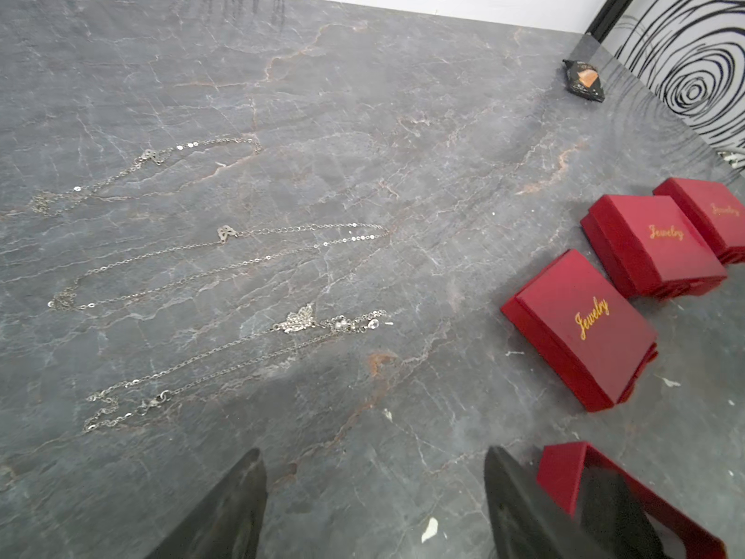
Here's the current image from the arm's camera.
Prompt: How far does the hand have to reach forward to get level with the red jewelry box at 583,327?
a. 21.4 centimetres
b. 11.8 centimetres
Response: b

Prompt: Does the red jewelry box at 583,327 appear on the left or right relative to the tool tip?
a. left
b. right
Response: b

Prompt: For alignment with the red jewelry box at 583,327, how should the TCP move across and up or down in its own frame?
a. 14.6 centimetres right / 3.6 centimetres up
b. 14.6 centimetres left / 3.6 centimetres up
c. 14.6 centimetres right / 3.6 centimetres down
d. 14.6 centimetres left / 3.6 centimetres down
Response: c

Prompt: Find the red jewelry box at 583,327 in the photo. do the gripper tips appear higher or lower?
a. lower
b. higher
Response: a

